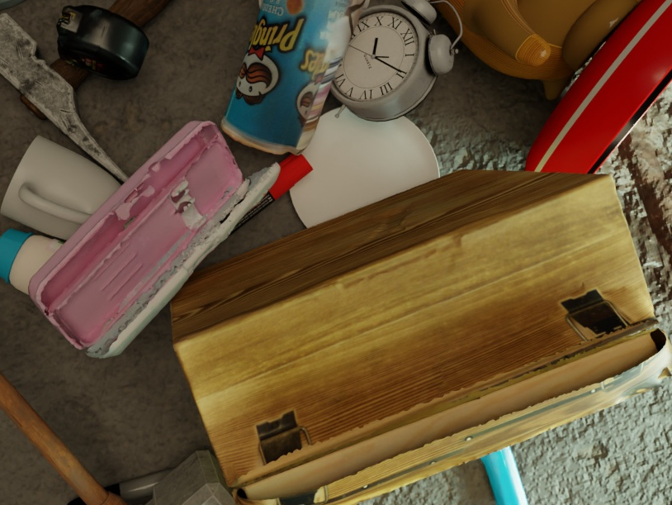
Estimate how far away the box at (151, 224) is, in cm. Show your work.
Edges: (230, 149), (59, 332)
Real size ≈ 18.8 cm
Size in the image = √((230 − 59)² + (332 − 149)²) = 250 px
Focal length ≈ 760 px
Distance = focal length × real size / size in the image = 760 × 18.8 / 250 = 57.2 cm
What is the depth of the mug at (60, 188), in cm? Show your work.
Edges: (27, 147), (117, 190)
Real size ≈ 7.9 cm
Size in the image = √((117 − 27)² + (190 − 147)²) = 100 px
Distance = focal length × real size / size in the image = 760 × 7.9 / 100 = 60.0 cm
